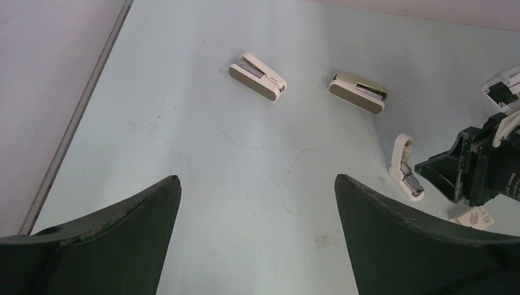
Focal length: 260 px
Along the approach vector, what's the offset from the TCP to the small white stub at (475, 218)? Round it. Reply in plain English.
About 0.09 m.

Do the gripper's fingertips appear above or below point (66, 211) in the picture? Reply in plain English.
The gripper's fingertips appear above point (66, 211) in the picture.

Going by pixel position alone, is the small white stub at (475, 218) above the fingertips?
No.

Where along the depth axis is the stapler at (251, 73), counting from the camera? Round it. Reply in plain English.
About 0.47 m.

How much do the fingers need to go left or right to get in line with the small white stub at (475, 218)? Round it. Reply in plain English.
Something like 0.33 m to the right.

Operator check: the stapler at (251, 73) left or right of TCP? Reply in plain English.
Going by the photo, left.

